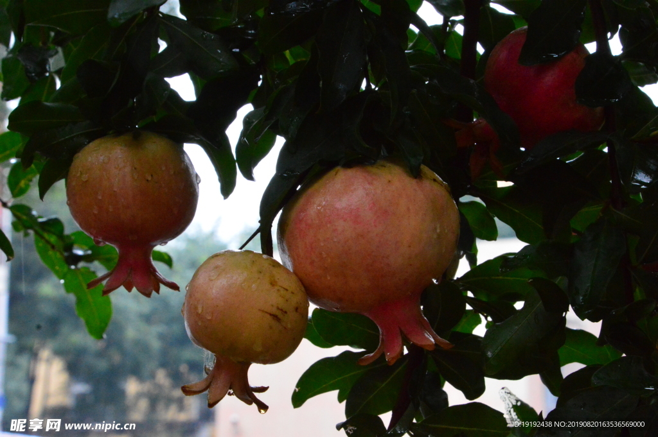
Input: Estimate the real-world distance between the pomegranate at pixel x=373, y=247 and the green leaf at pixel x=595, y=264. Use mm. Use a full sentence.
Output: The 3D distance between the pomegranate at pixel x=373, y=247 and the green leaf at pixel x=595, y=264 comes to 113 mm.
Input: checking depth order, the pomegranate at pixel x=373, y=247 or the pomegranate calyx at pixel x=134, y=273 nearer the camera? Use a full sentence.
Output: Between the pomegranate at pixel x=373, y=247 and the pomegranate calyx at pixel x=134, y=273, the lens is nearest to the pomegranate.
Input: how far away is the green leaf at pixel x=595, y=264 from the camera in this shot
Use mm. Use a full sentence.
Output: Seen from the camera, the green leaf at pixel x=595, y=264 lies at a depth of 430 mm.
